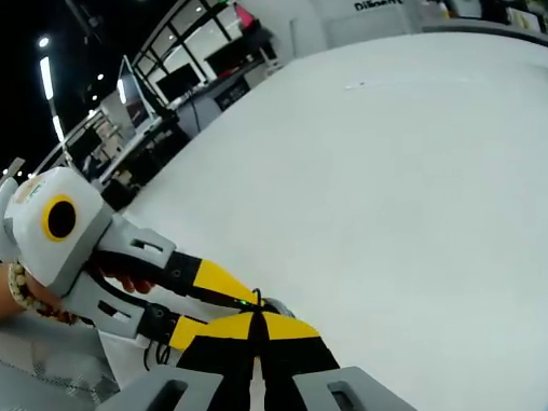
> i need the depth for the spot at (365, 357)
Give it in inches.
4.0 in.
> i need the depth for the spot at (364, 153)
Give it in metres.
0.231 m.
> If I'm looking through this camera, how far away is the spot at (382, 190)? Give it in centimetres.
18.5 cm.
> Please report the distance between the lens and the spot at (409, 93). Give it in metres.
0.280 m.
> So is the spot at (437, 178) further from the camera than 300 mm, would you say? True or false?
False.
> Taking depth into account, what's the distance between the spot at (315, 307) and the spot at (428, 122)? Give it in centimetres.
24.1 cm.
